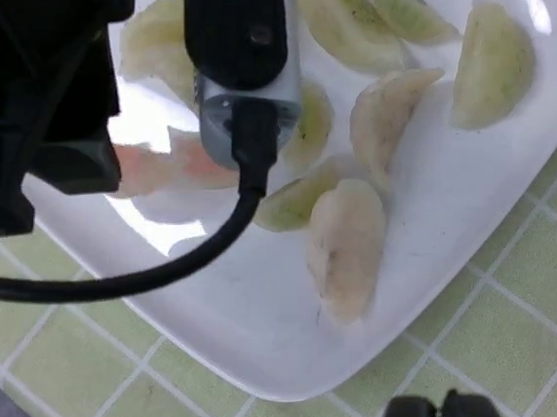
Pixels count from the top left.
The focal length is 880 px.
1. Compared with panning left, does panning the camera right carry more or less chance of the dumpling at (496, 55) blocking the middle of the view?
More.
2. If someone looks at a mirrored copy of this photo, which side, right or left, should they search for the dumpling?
Left.
